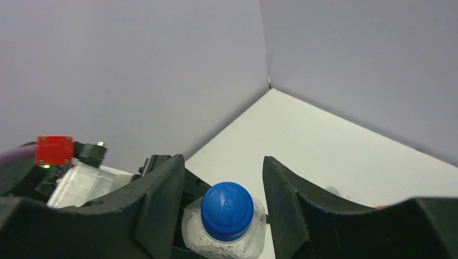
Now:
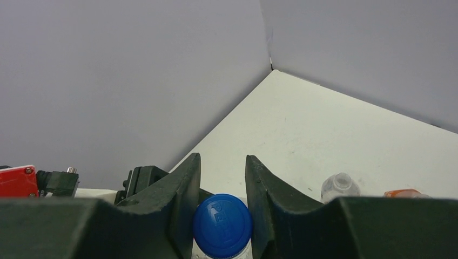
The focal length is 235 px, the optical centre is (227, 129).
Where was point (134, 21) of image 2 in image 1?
[149, 33]
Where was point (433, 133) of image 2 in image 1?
[417, 157]
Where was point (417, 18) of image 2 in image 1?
[404, 52]
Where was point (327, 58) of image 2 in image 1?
[322, 81]
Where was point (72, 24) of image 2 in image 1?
[93, 31]
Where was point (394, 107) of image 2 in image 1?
[383, 131]
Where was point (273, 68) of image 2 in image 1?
[271, 87]
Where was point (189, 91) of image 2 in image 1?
[192, 102]
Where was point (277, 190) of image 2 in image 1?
on the gripper
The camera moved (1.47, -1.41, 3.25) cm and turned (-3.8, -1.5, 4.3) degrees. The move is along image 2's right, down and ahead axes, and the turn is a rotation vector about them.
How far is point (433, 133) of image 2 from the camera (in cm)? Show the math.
In image 1: (417, 157)
Lens distortion: small
With the camera's turn undone = (417, 157) rotated by (3.8, 1.5, -4.3) degrees = (428, 127)
Parallax in y = 127 - 133 = -6 px, too small to triangulate
Depth ≈ 62.2 cm
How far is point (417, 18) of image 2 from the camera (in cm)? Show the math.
In image 1: (404, 52)
Lens distortion: small
With the camera's turn undone = (404, 52) rotated by (3.8, 1.5, -4.3) degrees = (412, 18)
Parallax in x = 412 - 417 = -5 px, too small to triangulate
Depth ≈ 49.3 cm
